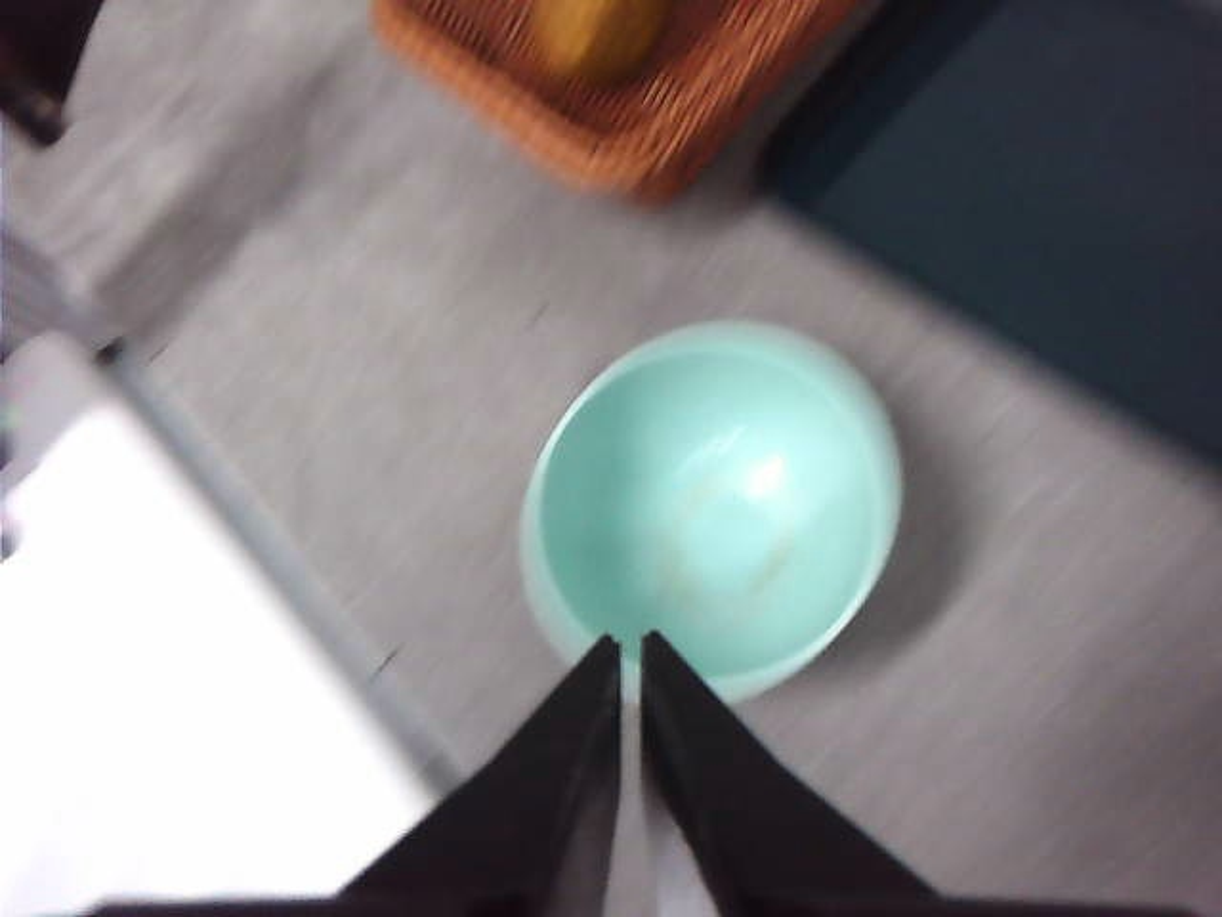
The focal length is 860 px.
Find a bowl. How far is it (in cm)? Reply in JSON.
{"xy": [711, 505], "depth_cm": 33.4}
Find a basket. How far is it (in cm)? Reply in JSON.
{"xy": [638, 138], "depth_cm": 32.8}
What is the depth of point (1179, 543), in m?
0.284
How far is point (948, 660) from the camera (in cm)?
29.2
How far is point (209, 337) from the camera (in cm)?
44.6
